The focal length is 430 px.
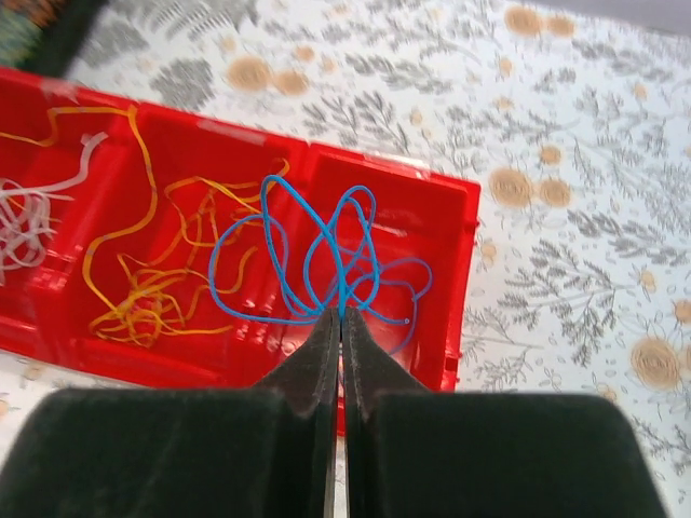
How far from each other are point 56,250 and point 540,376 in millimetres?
342

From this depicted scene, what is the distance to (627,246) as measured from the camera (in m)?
0.364

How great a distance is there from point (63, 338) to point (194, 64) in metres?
0.273

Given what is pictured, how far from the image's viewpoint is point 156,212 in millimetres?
323

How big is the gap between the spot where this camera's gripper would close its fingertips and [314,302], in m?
0.174

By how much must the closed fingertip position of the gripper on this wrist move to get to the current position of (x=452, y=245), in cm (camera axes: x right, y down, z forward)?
(7.2, -3.1, 13.1)

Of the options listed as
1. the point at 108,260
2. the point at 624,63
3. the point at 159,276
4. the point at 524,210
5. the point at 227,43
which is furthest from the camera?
the point at 624,63

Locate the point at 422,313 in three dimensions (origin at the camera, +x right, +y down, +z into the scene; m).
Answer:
(0.057, 0.037, 0.314)

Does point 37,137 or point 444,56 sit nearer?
point 37,137

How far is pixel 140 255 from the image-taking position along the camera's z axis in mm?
314

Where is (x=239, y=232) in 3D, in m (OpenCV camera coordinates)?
(-0.084, -0.025, 0.333)

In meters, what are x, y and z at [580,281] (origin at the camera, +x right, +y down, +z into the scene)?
(0.195, 0.014, 0.351)

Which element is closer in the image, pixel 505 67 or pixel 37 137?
pixel 37 137

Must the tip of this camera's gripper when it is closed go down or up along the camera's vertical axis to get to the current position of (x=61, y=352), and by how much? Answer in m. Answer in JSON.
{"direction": "down", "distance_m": 0.037}

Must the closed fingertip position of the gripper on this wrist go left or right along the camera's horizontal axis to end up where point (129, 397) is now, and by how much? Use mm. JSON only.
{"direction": "left", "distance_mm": 16}

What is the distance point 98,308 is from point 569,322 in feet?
1.141

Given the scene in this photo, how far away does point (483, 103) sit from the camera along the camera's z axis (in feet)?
1.322

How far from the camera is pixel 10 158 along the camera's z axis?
0.324 m

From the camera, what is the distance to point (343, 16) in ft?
1.399

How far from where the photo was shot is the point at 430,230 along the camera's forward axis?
0.336m

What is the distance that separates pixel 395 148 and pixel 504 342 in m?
0.190

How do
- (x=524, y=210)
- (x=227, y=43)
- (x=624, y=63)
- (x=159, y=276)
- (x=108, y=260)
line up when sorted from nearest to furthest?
(x=108, y=260)
(x=159, y=276)
(x=524, y=210)
(x=227, y=43)
(x=624, y=63)

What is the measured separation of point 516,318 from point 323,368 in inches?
11.20

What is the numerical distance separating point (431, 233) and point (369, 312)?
80 mm

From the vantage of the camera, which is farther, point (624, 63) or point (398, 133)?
point (624, 63)

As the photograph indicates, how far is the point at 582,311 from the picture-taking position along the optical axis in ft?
1.122

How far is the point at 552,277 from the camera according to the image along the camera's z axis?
0.350 metres
